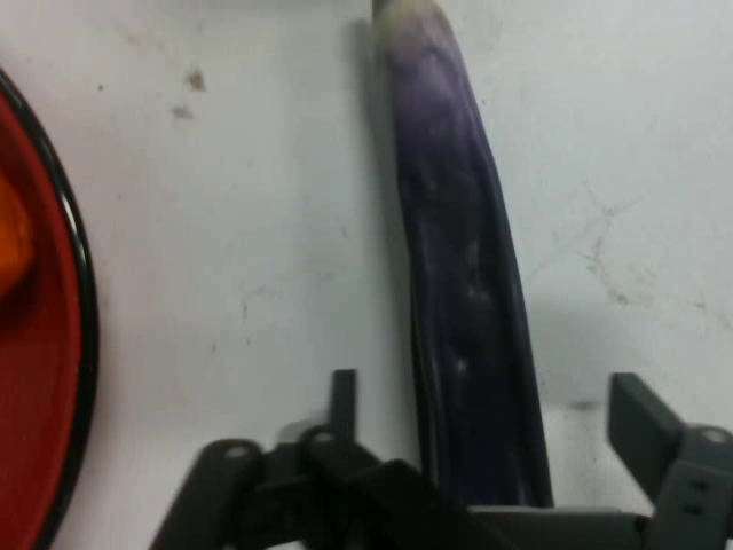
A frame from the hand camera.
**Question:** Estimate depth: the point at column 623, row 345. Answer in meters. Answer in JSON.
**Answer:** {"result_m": 0.222}

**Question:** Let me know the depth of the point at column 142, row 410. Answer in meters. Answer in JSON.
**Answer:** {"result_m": 0.236}

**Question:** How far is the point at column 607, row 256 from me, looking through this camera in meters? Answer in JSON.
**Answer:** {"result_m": 0.224}

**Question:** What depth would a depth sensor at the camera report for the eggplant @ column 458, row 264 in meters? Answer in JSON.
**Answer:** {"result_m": 0.207}

